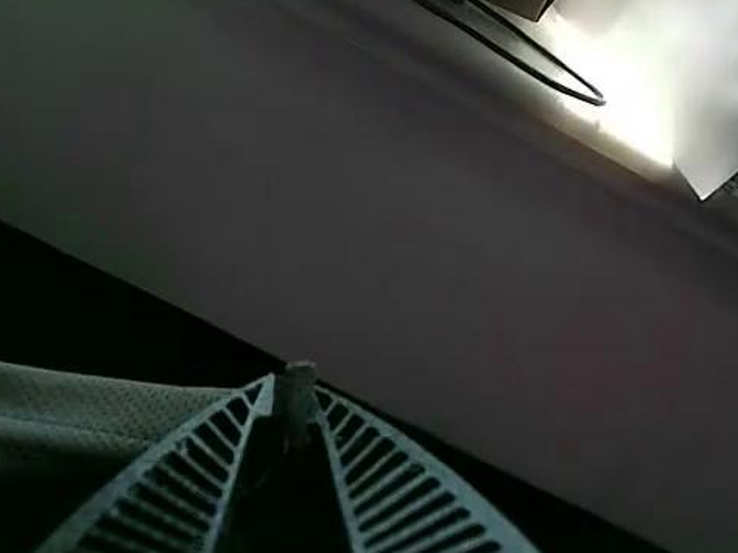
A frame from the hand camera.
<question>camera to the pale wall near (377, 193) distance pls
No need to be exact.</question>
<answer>The depth at the pale wall near (377, 193) is 41 centimeters.</answer>
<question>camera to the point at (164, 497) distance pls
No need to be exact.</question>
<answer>The depth at the point at (164, 497) is 10 centimeters.</answer>
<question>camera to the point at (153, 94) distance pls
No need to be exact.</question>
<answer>The depth at the point at (153, 94) is 40 centimeters.</answer>
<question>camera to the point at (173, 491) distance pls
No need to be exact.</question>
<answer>The depth at the point at (173, 491) is 10 centimeters.</answer>
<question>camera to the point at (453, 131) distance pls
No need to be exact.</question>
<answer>The depth at the point at (453, 131) is 38 centimeters.</answer>
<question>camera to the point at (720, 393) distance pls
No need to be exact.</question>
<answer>The depth at the point at (720, 393) is 46 centimeters.</answer>
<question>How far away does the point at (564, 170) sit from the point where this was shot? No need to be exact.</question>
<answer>The camera is separated from the point at (564, 170) by 38 centimeters.</answer>
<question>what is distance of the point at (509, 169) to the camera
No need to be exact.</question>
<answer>The camera's distance to the point at (509, 169) comes out to 38 centimeters.</answer>
